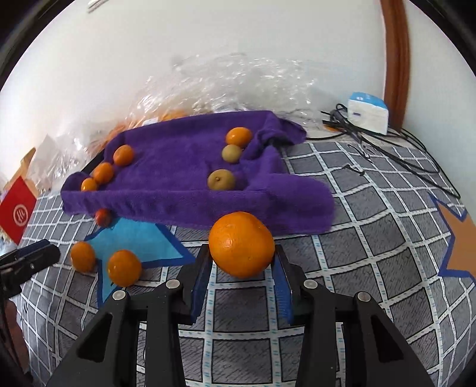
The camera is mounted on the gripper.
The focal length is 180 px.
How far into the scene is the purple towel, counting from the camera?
138 millimetres

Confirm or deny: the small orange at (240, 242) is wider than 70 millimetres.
no

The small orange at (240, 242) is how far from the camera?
97 millimetres

